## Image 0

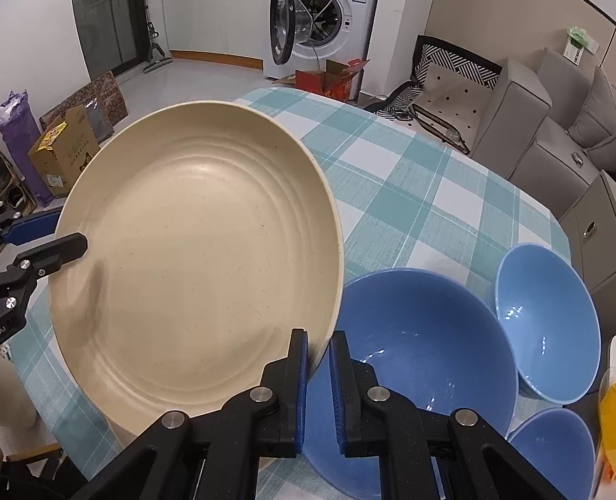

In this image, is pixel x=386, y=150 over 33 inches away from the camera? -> Nope
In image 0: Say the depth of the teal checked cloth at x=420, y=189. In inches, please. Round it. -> 15 inches
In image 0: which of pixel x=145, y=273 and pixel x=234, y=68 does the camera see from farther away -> Pixel x=234, y=68
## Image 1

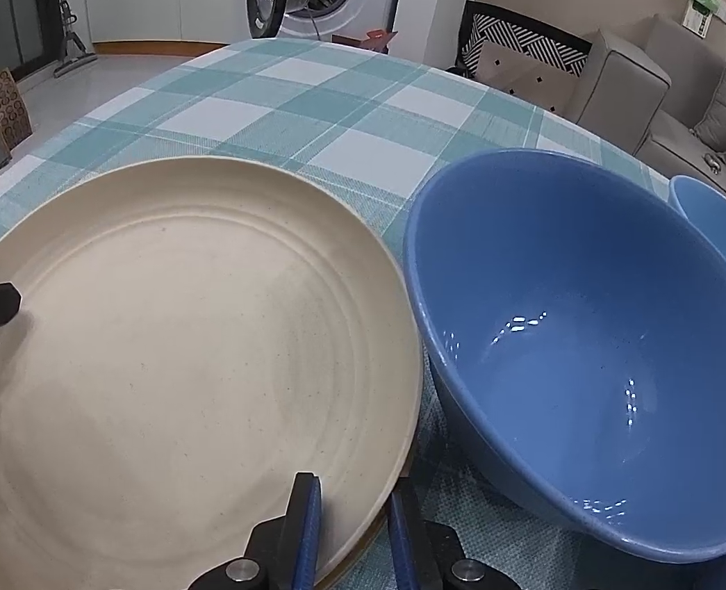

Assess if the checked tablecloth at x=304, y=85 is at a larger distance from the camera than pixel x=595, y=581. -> Yep
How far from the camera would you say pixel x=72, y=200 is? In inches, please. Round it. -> 7 inches
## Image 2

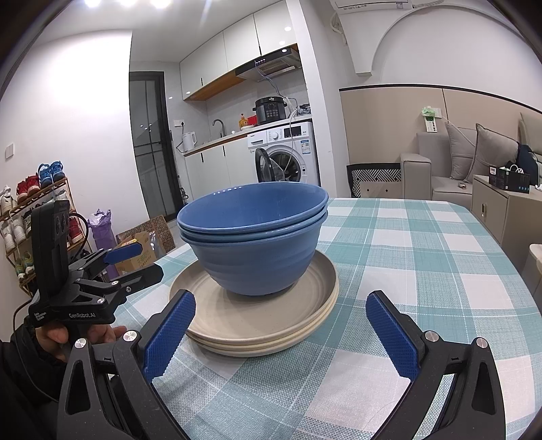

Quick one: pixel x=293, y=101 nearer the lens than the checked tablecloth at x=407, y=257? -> Nope
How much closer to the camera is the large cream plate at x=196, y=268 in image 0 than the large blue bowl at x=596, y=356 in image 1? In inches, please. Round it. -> 1 inch
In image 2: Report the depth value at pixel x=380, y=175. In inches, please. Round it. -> 70 inches
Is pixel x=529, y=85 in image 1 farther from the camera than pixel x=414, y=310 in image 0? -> Yep
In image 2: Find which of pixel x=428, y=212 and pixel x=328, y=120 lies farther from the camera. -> Pixel x=328, y=120
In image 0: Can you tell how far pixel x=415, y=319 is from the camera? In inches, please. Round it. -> 9 inches
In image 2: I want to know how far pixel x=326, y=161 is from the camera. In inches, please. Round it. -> 59 inches
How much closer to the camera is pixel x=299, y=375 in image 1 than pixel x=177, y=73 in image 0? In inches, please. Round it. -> 60 inches
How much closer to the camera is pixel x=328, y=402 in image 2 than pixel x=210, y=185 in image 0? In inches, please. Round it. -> 2 inches
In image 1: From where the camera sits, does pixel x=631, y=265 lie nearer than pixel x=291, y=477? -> Nope
